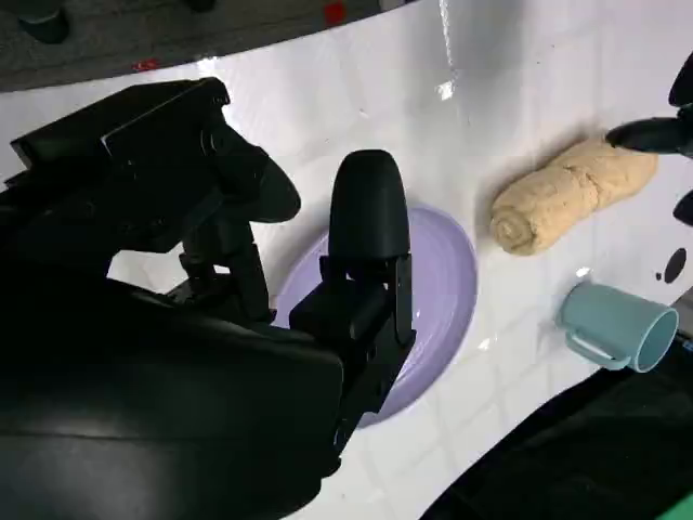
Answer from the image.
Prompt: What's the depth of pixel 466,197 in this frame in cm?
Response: 37.4

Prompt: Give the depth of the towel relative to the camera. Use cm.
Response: 35.7

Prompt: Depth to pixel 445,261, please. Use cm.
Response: 37.6

